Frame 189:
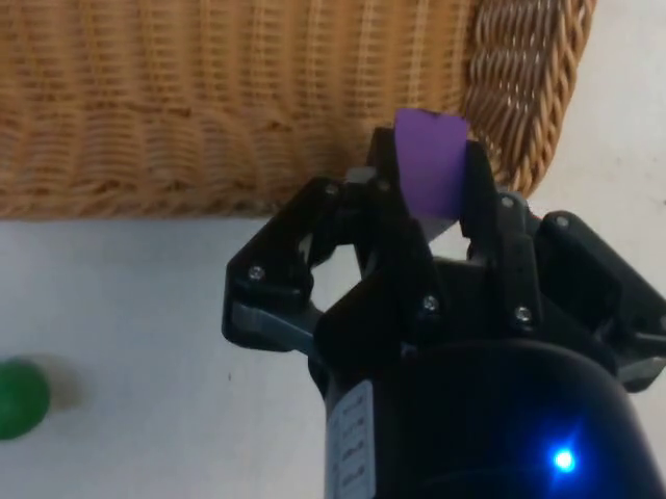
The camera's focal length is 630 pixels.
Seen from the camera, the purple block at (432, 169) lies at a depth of 21.5 centimetres.
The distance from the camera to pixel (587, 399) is 11.3 centimetres.
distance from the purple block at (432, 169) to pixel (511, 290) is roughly 8.3 centimetres
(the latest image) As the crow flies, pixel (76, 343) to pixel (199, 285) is 8.1 centimetres.
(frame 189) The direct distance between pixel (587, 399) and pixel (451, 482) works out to 3.1 centimetres.
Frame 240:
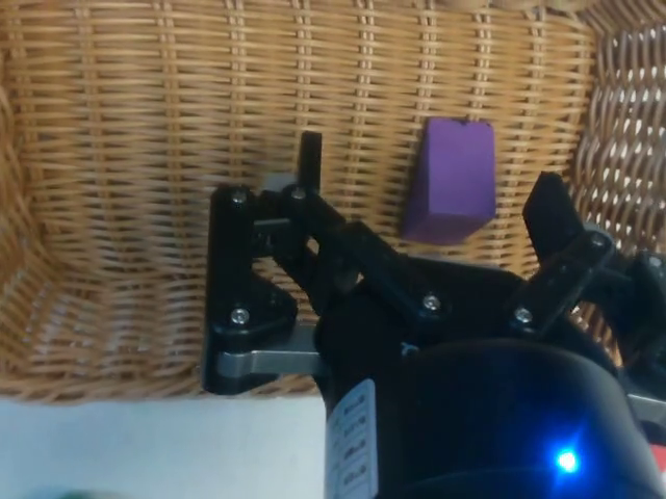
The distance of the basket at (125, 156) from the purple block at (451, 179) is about 13.8 centimetres.
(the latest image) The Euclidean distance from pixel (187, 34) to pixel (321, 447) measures 23.4 centimetres.
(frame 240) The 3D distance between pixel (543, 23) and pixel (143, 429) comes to 28.1 centimetres.
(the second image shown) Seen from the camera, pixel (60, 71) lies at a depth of 25.0 centimetres.
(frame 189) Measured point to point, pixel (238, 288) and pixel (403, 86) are 20.6 centimetres apart.
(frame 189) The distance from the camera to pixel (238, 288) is 15.6 centimetres.
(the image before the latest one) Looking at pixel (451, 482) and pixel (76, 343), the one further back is pixel (76, 343).
